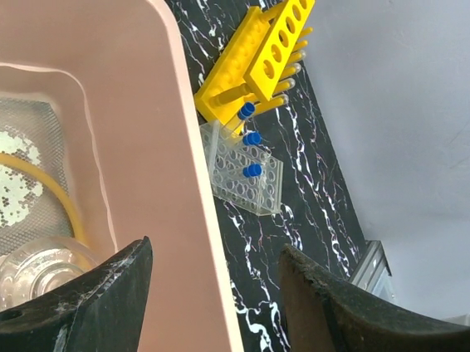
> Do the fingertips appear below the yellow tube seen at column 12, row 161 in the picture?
Yes
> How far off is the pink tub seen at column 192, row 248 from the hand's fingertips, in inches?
~3.4 in
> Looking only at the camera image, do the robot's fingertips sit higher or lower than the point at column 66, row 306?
Higher
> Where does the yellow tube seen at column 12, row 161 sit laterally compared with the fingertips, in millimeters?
Left by 148 mm
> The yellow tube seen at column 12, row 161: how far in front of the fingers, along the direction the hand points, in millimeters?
~107 mm
